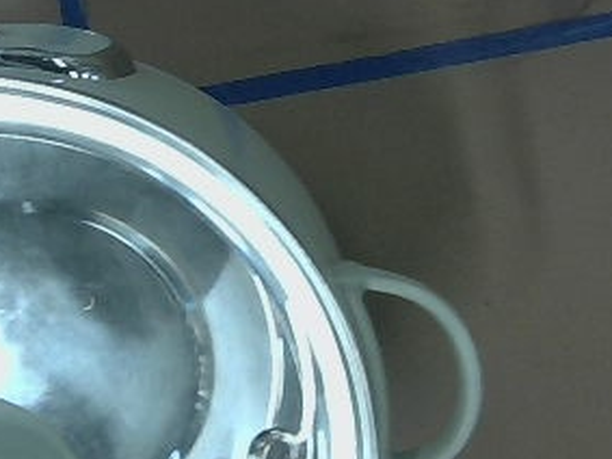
How far apart are pixel (243, 224) and pixel (383, 1) in real space, point to point?
Options: 30.9cm | 15.9cm
15.9cm
How much distance separates the camera from pixel (91, 111)?
Options: 60.9cm | 28.7cm | 129.2cm | 13.6cm
28.7cm
Along the viewing direction, how far away is pixel (243, 224)?
Options: 29.3cm | 41.5cm
29.3cm
Let me know the depth of pixel (366, 16).
Options: 20.2cm | 4.8cm | 41.4cm | 9.9cm
41.4cm
what depth is pixel (517, 366) at
Options: 98.9cm | 66.7cm | 44.9cm
44.9cm
Distance between pixel (366, 16) and pixel (517, 366) please
Options: 5.9cm | 9.9cm | 16.7cm | 28.2cm
16.7cm
